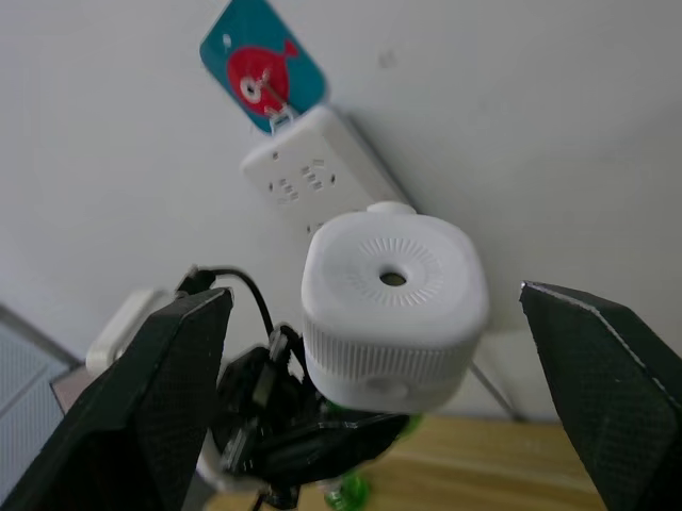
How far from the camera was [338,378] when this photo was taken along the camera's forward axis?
103 mm

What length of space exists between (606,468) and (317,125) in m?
0.21

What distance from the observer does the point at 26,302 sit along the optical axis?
0.86m

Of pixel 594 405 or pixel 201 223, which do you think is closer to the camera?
pixel 594 405

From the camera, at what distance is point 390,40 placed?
0.21 m

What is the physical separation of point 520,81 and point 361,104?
8.7 centimetres

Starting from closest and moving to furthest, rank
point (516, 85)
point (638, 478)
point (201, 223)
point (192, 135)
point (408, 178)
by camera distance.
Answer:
1. point (638, 478)
2. point (516, 85)
3. point (408, 178)
4. point (192, 135)
5. point (201, 223)

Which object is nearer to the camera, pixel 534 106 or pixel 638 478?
pixel 638 478

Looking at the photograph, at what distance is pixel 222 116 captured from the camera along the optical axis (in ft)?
0.96

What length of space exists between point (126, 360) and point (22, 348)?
110.4 centimetres

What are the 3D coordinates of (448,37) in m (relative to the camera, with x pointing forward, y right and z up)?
(0.198, 0.052, 0.105)

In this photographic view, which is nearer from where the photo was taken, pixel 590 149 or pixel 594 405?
pixel 594 405

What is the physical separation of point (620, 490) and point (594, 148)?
7.13 inches

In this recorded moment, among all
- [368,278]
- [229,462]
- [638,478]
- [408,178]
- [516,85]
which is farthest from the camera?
[408,178]

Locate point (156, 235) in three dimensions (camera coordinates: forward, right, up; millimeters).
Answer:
(461, -206, 22)

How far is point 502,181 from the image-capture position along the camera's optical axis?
0.783 feet

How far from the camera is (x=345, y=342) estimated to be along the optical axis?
0.10 metres

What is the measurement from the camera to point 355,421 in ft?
0.46

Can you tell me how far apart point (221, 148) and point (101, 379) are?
0.909ft

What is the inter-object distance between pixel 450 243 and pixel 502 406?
35.2cm

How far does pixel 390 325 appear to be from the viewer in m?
0.09

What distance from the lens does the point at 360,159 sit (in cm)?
24.9

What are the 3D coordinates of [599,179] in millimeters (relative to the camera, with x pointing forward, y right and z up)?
(211, 133, 40)
